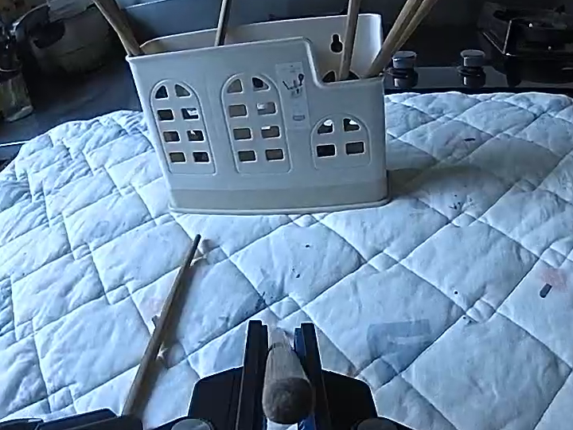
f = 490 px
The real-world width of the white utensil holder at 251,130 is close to 187 mm.
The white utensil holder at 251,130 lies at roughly 366 mm from the camera.
